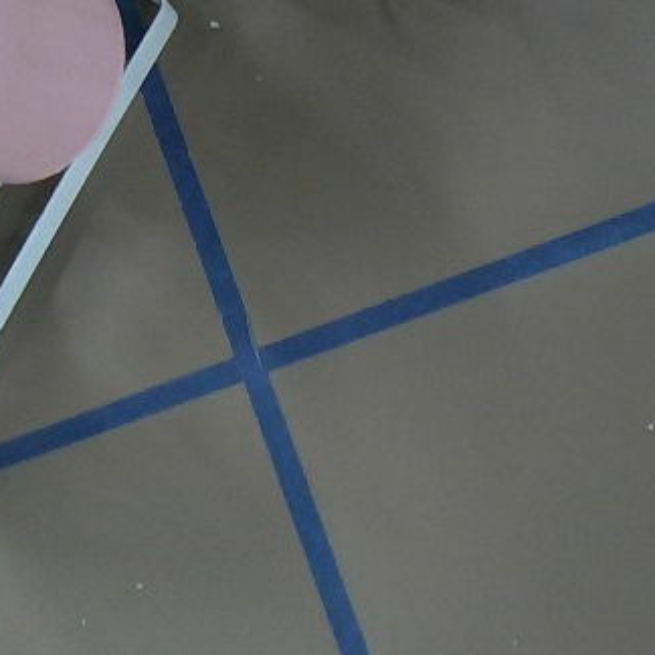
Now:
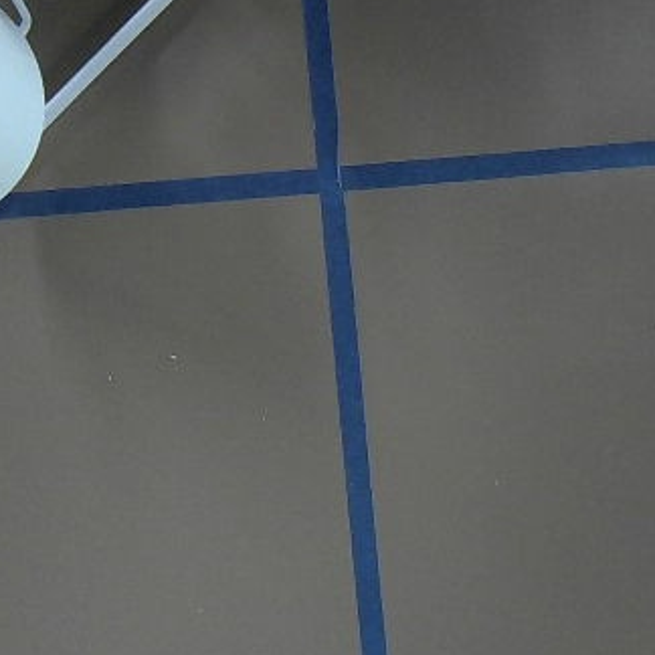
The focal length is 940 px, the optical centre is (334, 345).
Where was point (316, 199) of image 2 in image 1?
[241, 388]
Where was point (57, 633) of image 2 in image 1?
out of view
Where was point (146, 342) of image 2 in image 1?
[110, 579]
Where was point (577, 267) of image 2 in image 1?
[538, 387]
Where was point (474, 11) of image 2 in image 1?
[354, 150]
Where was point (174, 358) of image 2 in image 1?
[141, 589]
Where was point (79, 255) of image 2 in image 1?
[27, 506]
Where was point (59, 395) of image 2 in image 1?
[39, 652]
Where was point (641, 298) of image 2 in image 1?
[621, 401]
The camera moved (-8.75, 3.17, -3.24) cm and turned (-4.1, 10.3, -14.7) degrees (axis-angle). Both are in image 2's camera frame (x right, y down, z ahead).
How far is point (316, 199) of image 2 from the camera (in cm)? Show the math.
Same point in image 1: (241, 388)
Lens distortion: small
With the camera's turn undone = (241, 388) rotated by (4.1, -10.3, 14.7) degrees = (68, 274)
Shift in x = 68 − 316 = -248 px
Pixels from centre = 68 − 334 = -266 px
Depth = (focal length × move right − pixels from centre × move ahead) / shift = (940 × (-8.75) − (-266) × (-3.24)) / (-248) = (-8225 − 861.84) / (-248) = -9086.84 / (-248) = 36.6 cm
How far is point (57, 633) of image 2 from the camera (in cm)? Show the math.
Same point in image 1: out of view, so can't triangulate
Depth ≈ 36.3 cm
